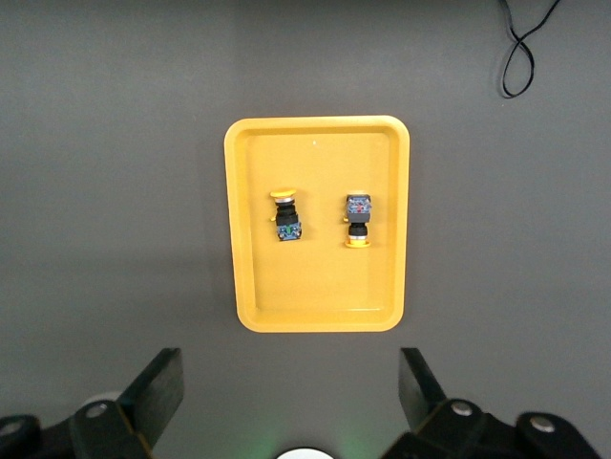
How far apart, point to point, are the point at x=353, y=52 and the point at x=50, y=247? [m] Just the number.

0.574

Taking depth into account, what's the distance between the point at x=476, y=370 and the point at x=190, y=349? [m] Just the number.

0.498

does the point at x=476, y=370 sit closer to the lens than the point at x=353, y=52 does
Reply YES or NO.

NO

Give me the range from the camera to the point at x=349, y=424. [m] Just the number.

0.669

